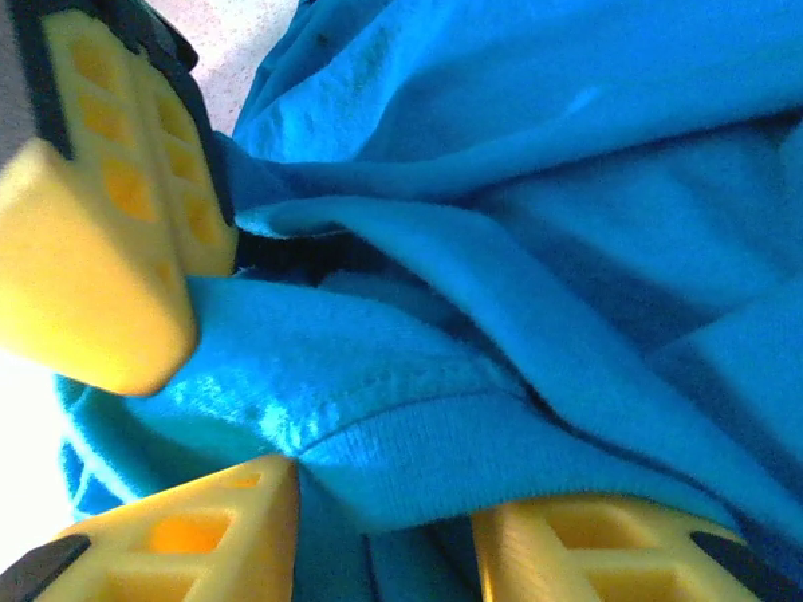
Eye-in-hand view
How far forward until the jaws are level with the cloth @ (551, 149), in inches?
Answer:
2.1 inches along the approach axis.
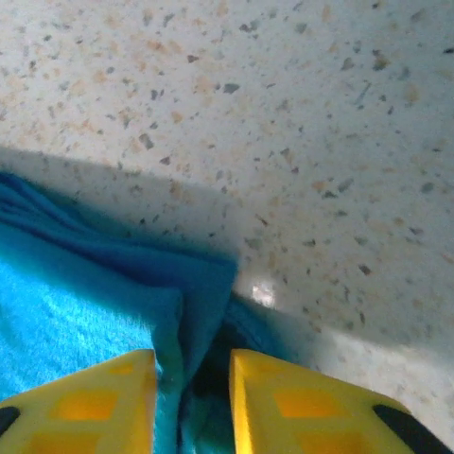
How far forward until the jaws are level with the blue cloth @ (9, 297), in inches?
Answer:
1.1 inches along the approach axis.
